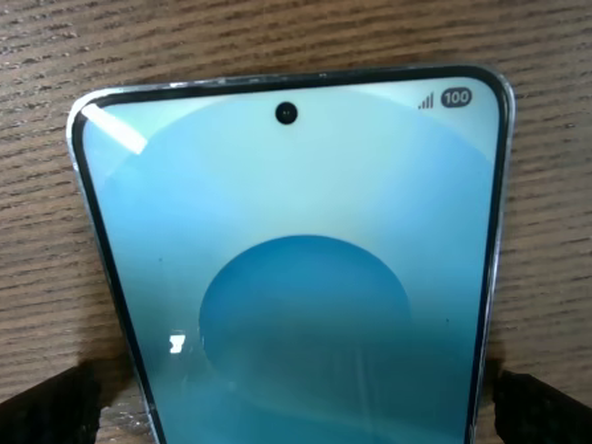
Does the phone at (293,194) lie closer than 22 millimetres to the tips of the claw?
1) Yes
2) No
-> 2)
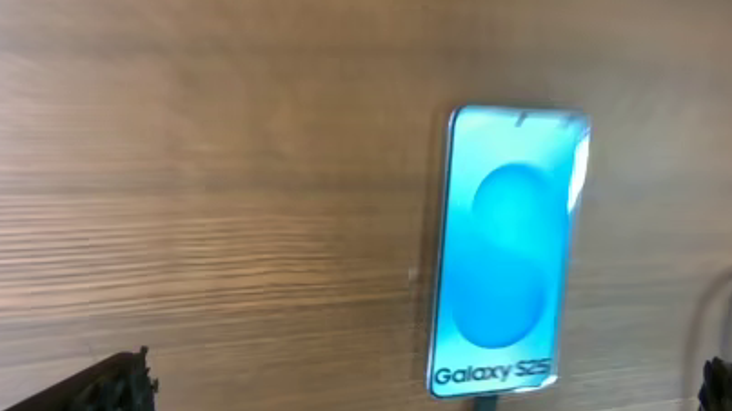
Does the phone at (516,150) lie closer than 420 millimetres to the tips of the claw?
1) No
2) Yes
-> 2)
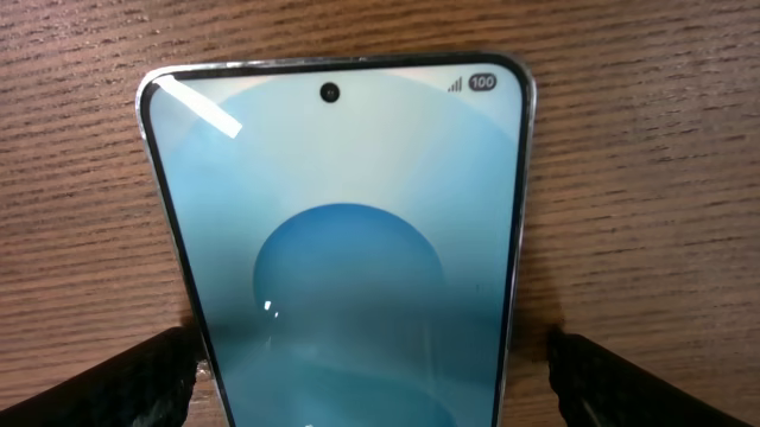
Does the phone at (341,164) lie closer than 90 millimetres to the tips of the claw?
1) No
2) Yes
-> 2)
